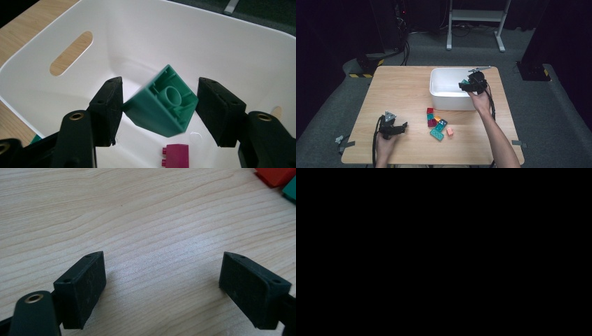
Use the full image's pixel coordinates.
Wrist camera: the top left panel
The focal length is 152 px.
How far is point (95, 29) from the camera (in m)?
0.233
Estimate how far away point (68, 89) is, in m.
0.234
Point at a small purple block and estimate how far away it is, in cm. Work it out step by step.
Location: (176, 154)
Edges: (165, 155), (188, 155)
Size in pixels = 188 − 165 = 23 px
Actual size ≈ 3.1 cm
Distance from the camera = focal length × actual size ÷ size in pixels = 152 × 3.1 ÷ 23 = 20.5 cm
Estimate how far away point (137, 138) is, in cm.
24.3
